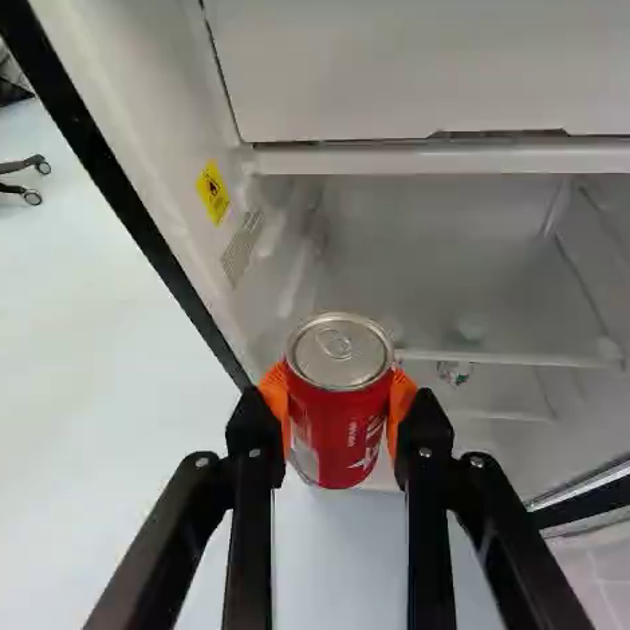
Which half of the frame is the worse place to drop a tool that must not touch the fridge seen at (593, 154), right or left? Right
From the camera's own point of view, is the fridge seen at (593, 154) toward its right or left? Right
